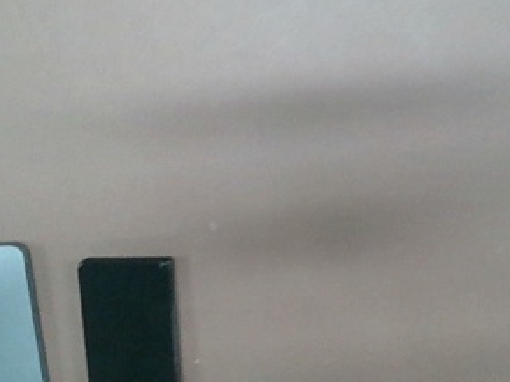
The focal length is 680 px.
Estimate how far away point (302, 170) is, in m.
0.493
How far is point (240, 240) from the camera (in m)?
0.507
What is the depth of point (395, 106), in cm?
47.9
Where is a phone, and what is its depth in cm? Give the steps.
Position in the image: (130, 353)
Edge pixels: (86, 357), (179, 351)
Apparent span = sqrt((179 - 86)^2 + (357 - 351)^2) = 93 px
Real span: about 7.4 cm
Distance = focal length * real span / apparent span = 680 * 7.4 / 93 = 54.1 cm
